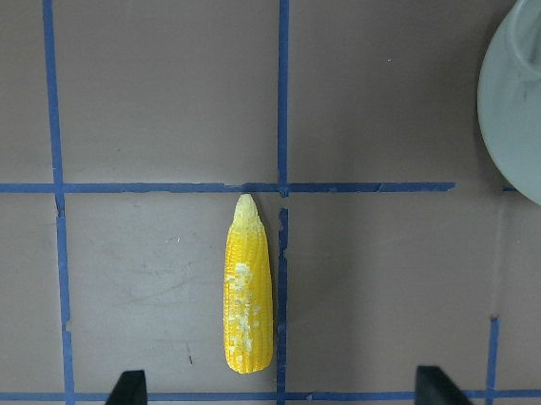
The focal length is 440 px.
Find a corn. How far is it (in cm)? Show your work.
Pixel: (247, 283)
Endpoints: (248, 194), (248, 372)
Apparent size = 372 - 194 = 178 px
Actual size ≈ 18.2 cm
Depth = focal length * actual size / apparent size = 440 * 18.2 / 178 = 45.0 cm
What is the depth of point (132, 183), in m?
0.470
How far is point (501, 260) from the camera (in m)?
0.485
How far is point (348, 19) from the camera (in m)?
0.449
